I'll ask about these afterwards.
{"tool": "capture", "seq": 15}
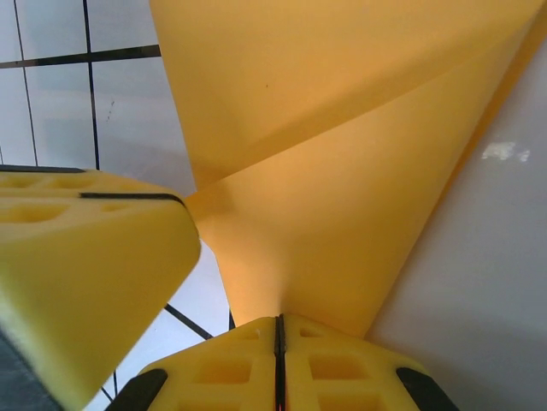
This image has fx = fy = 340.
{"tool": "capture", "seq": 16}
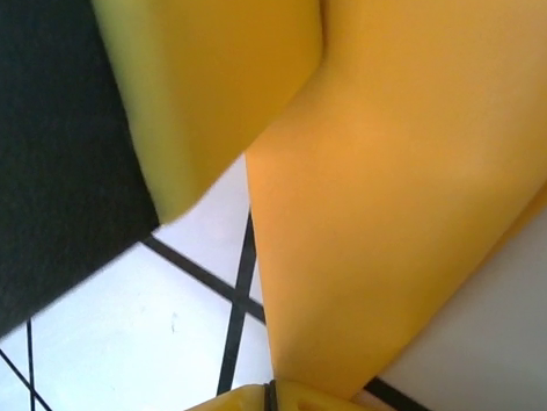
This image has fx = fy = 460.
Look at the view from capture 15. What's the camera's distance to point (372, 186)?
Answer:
6.9 centimetres
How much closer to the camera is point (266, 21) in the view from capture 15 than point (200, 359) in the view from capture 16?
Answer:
2.4 centimetres
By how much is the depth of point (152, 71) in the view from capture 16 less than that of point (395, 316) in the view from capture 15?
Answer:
3.0 centimetres
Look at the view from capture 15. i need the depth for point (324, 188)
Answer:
7.7 centimetres
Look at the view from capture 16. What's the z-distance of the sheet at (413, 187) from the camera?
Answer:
6.7 centimetres
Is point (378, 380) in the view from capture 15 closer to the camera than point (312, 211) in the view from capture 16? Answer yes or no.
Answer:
Yes
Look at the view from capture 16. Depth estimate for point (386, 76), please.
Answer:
6.7 centimetres
